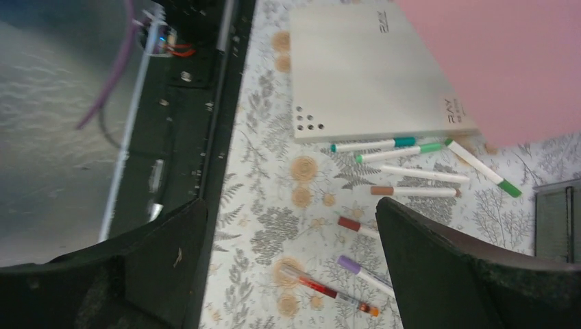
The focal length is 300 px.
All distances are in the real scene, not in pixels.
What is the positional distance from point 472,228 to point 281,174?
279 mm

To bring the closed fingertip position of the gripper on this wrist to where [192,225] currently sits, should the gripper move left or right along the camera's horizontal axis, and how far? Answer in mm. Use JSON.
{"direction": "left", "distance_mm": 43}

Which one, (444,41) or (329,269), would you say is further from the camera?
(329,269)

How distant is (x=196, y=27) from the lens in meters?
0.439

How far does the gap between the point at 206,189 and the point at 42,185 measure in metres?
0.251

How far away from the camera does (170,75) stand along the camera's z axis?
18.41 inches

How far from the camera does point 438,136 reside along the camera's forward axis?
1.439 ft

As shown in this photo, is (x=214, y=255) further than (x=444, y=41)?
Yes

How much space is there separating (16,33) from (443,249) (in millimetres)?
715

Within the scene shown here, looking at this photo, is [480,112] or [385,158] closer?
[480,112]

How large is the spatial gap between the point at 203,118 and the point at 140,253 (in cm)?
39.7

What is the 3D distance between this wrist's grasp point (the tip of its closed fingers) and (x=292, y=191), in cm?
28.1

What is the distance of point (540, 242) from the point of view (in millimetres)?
386

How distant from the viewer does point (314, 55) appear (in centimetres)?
47.0

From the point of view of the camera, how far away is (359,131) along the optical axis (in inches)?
16.71

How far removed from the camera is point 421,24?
24.2 cm

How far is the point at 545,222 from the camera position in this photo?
384 millimetres

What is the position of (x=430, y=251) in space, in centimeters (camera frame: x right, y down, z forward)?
(4.2, 2.6, 9.1)

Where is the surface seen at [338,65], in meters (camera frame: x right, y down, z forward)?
(0.071, -0.160, 0.462)

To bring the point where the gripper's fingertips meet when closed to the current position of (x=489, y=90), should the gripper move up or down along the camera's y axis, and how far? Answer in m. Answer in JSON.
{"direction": "up", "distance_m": 0.085}

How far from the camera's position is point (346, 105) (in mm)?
438

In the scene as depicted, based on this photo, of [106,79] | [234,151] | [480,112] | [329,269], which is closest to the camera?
[480,112]

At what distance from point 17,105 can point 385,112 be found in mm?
582

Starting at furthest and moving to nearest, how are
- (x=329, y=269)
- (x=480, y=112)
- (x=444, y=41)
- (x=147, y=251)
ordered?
(x=329, y=269), (x=480, y=112), (x=444, y=41), (x=147, y=251)

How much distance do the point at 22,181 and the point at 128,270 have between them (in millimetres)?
519

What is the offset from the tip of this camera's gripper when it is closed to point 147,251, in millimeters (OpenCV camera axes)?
(-43, 7, -60)

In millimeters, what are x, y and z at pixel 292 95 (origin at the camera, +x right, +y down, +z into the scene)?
(-2, -113, 463)
